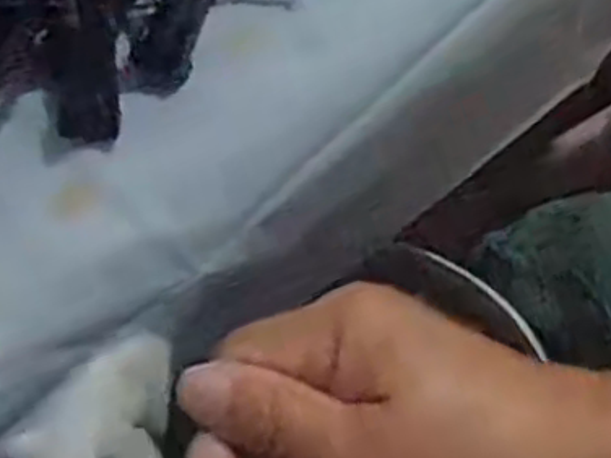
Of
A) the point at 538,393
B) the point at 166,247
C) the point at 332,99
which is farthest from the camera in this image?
the point at 332,99

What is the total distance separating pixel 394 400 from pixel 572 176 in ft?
2.212

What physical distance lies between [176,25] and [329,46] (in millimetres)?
63

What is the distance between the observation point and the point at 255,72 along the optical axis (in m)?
0.373

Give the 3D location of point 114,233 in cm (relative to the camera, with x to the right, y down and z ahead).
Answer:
(-6.6, 0.1, 34.2)

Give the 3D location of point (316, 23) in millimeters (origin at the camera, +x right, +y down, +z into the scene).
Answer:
(4, -85, 385)

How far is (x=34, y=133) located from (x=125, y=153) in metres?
0.036

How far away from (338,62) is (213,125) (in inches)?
2.48

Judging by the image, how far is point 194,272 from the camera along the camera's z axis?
0.344 m

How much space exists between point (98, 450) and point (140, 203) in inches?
5.71

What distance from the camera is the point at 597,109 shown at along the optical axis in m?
0.952

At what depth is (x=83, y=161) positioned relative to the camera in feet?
1.150

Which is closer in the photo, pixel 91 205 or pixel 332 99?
pixel 91 205

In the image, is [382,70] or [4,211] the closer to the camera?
[4,211]

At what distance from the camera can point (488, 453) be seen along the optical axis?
9.38 inches

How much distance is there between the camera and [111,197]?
34.5cm

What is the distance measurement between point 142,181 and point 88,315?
0.167 ft

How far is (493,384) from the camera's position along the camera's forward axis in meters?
0.247

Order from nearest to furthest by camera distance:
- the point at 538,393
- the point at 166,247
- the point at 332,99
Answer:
the point at 538,393, the point at 166,247, the point at 332,99

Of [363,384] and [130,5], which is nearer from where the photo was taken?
[363,384]

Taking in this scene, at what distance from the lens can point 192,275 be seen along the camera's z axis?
34.4 centimetres

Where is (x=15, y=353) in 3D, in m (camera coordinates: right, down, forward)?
(-0.096, 0.041, 0.332)

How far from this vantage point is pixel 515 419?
0.794 ft
